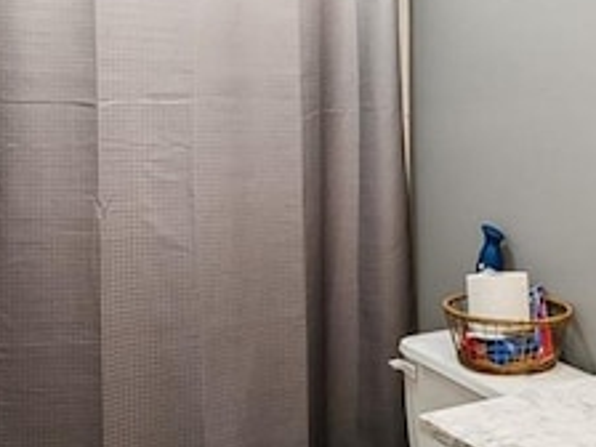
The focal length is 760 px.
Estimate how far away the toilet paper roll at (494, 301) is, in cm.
141.9
